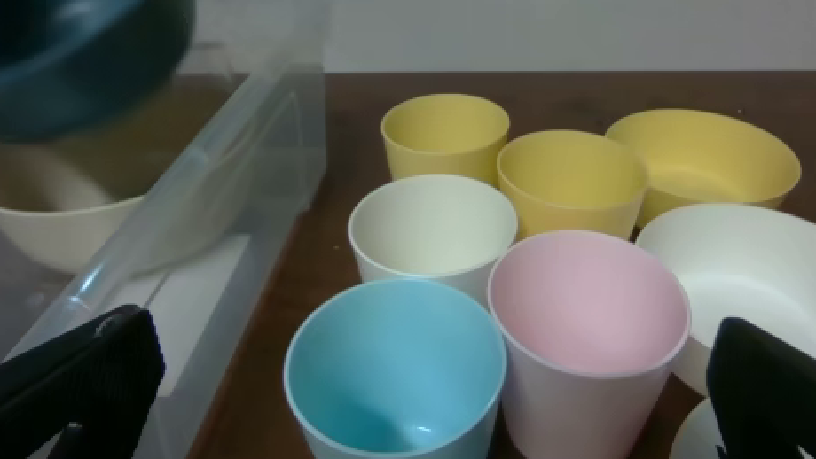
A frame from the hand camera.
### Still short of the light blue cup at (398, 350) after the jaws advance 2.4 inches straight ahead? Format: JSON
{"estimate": true}

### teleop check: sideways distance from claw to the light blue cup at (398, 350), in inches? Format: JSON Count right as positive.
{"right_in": -0.5}

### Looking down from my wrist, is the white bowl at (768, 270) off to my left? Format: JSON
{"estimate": false}

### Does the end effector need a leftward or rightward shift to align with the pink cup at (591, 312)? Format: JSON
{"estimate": "right"}

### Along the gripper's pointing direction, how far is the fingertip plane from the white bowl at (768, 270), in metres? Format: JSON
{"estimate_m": 0.195}

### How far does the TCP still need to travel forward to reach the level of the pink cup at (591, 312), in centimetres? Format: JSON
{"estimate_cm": 13.5}

